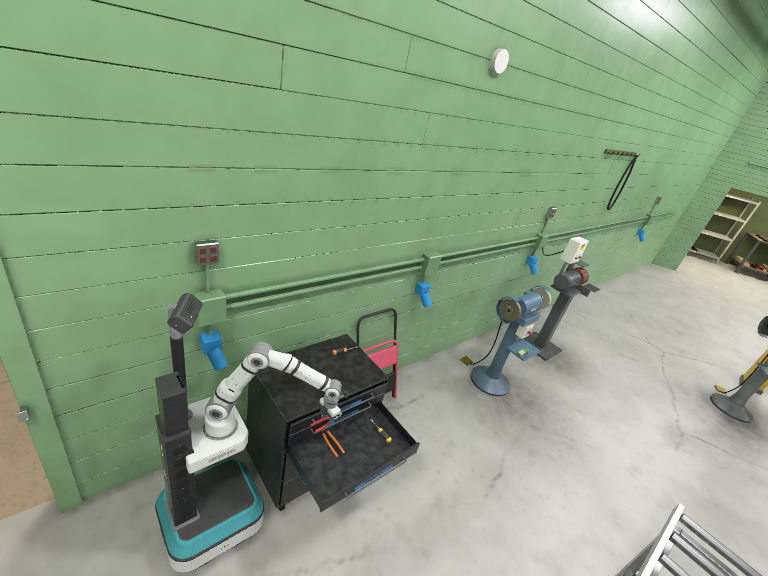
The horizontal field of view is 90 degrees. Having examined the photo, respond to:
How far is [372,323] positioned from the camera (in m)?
3.164

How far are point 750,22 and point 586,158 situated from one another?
11.240 ft

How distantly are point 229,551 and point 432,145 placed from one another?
2.791 m

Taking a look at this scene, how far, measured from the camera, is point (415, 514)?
103.13 inches

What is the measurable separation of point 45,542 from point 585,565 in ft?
10.721

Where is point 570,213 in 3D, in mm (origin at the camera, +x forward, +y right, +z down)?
(4499, 2202, -880)

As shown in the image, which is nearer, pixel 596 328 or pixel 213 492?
pixel 213 492

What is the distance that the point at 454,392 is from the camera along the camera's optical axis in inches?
146.64

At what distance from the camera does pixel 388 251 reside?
2.827 metres

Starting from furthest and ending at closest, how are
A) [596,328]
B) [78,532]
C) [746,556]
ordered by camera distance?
[596,328], [746,556], [78,532]

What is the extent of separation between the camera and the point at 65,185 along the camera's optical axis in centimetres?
146.4

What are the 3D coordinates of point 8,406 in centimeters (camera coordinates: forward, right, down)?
(267.8, -264.0, 83.3)

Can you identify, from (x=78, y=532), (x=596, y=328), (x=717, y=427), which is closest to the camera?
(x=78, y=532)

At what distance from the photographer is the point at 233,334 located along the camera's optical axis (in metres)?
2.331

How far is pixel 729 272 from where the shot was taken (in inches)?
364.99

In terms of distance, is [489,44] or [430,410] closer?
[489,44]

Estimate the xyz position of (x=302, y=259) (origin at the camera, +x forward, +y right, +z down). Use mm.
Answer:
(2364, -506, -177)

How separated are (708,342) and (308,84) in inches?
269.95

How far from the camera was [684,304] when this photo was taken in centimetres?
690.6

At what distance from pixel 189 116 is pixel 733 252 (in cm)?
1271.4

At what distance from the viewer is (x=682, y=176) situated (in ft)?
21.694

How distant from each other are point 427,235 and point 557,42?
1.686m

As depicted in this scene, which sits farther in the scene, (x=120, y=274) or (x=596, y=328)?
(x=596, y=328)
